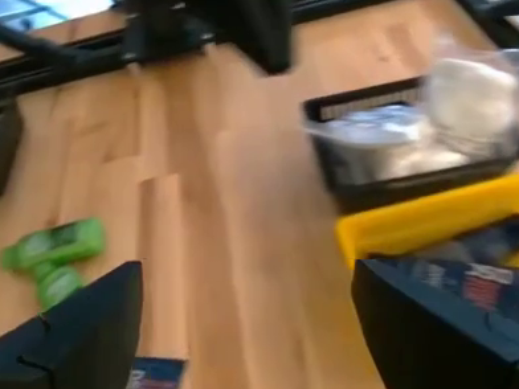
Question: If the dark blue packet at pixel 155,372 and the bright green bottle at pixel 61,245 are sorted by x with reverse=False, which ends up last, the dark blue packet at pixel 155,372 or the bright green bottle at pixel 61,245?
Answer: The dark blue packet

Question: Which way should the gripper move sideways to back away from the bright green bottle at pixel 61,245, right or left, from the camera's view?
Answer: Right

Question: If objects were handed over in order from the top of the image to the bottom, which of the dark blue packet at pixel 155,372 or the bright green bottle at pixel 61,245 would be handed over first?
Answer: The bright green bottle

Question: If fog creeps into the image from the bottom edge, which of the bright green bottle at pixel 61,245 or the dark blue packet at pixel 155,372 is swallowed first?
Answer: The dark blue packet

